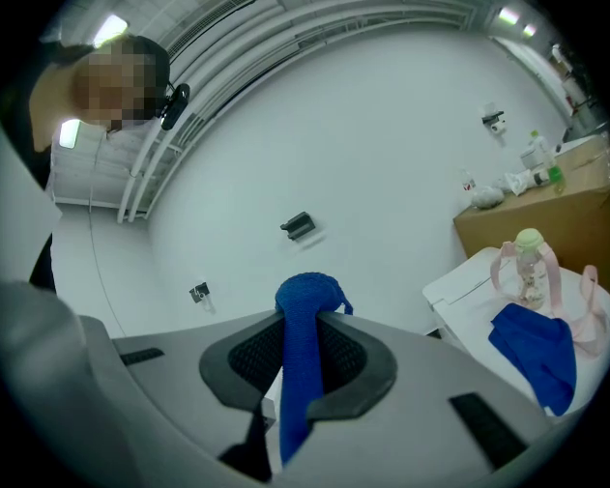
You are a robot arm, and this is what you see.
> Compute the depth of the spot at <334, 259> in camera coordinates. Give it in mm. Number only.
838
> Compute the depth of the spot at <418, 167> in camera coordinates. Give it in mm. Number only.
665
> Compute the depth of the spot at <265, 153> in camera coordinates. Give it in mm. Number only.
953
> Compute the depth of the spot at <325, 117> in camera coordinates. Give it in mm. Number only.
812
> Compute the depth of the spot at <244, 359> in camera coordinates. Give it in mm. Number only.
59
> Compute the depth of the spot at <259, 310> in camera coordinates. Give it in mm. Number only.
1011
